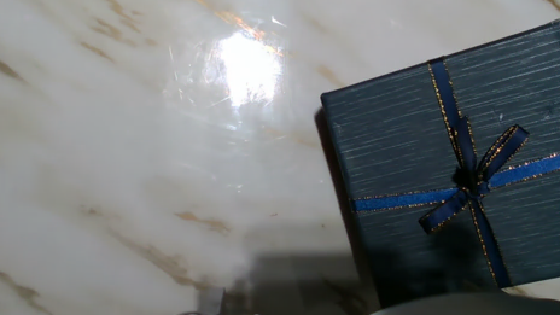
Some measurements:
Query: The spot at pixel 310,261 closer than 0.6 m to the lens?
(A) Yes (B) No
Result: A
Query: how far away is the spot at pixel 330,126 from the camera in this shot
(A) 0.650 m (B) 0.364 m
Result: B
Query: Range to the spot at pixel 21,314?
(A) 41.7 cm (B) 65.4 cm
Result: A
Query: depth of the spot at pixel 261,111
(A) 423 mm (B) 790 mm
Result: A
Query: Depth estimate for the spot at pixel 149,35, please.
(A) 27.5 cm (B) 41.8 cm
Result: B
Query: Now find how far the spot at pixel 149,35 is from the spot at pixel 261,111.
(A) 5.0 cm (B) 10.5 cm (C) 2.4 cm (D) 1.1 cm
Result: B
